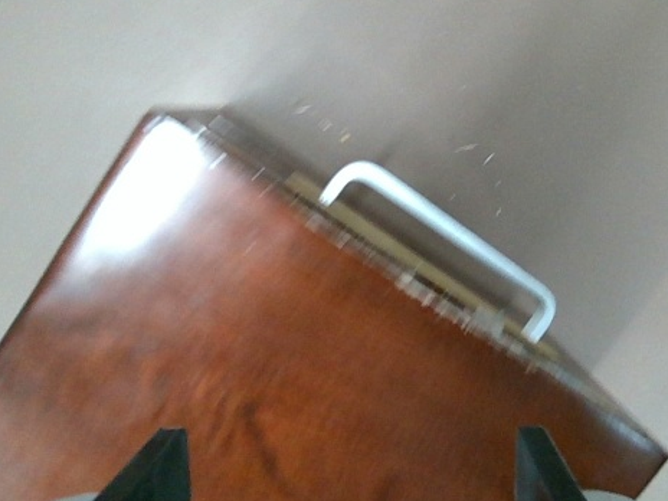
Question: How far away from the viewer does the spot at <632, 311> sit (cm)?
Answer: 51.5

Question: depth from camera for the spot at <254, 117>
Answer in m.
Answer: 0.459

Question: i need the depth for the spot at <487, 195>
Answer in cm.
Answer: 48.2

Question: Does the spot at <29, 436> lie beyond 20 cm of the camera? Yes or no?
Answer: yes

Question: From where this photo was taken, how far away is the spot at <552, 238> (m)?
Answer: 0.494

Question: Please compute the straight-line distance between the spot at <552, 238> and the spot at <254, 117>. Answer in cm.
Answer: 28.3

